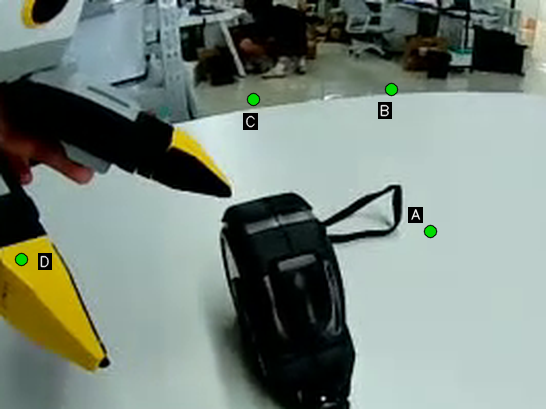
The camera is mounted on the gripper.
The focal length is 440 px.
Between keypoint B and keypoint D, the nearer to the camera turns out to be keypoint D.
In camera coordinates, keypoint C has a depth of 345.9 cm.
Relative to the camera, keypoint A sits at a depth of 33.0 cm.
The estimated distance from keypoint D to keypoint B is 369.9 cm.
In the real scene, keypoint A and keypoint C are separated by 326.2 cm, point to point.
